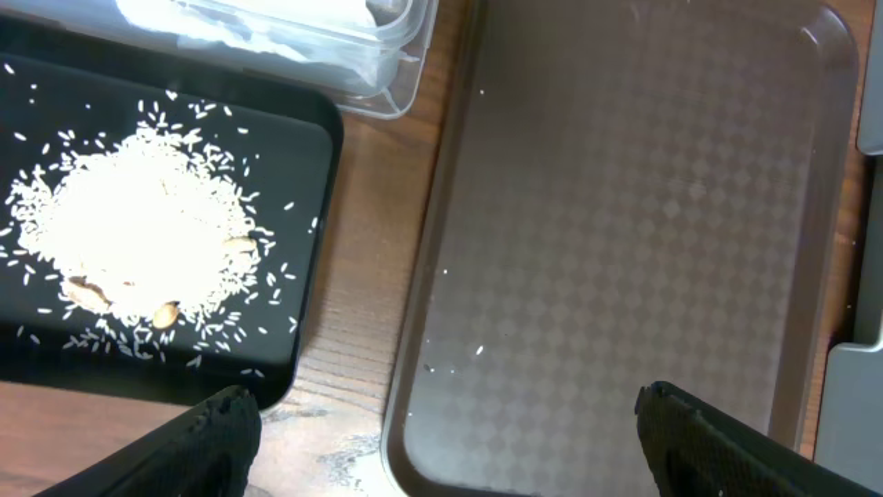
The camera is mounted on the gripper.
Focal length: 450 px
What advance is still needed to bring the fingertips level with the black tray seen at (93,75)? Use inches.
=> Approx. 8.6 inches.
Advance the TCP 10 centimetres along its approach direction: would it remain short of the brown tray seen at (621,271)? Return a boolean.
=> True
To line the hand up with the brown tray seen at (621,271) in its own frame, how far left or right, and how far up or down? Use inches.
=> 5.0 inches right, 3.3 inches down.
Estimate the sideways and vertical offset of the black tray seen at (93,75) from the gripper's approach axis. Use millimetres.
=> 215 millimetres left, 48 millimetres up.
